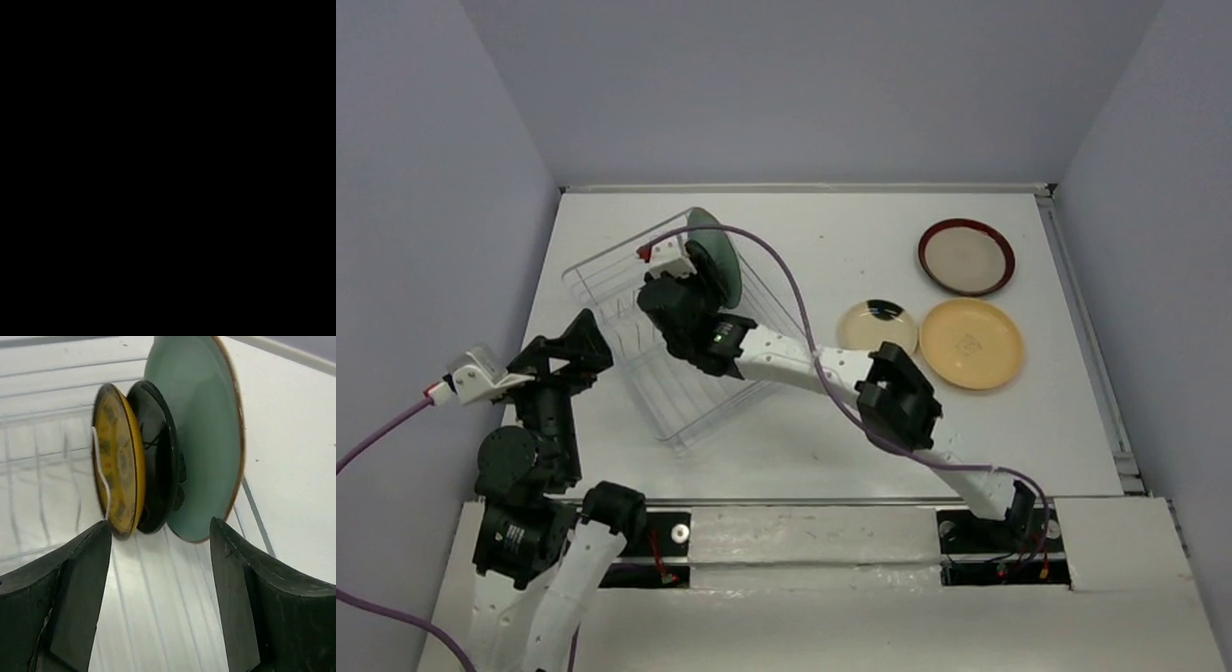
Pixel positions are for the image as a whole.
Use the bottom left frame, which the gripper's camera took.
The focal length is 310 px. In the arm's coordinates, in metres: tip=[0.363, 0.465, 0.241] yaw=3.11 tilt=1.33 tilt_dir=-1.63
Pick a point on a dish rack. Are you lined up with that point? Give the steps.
Dish rack: pixel (14, 453)
Spot straight below the gripper: (149, 588)
Gap right in the image ~ -0.164 m
Gap up in the image ~ 0.152 m
Image right, in the arm's axes = (cos(yaw), sin(yaw)) = (cos(3.11), sin(3.11)) = (-1.000, 0.032)
Image up, in the arm's axes = (-sin(yaw), cos(yaw)) = (-0.032, -1.000)
Move = gap right * image right + gap up * image up = -0.164 * (-1.000, 0.032) + 0.152 * (-0.032, -1.000) = (0.159, -0.157) m
New position = tip + move = (0.363, 0.465) + (0.159, -0.157) = (0.522, 0.308) m
Length of the move = sqrt(0.159**2 + (-0.157)**2) = 0.223 m
Lined up (within 0.02 m)? 0.223 >= 0.02, so no
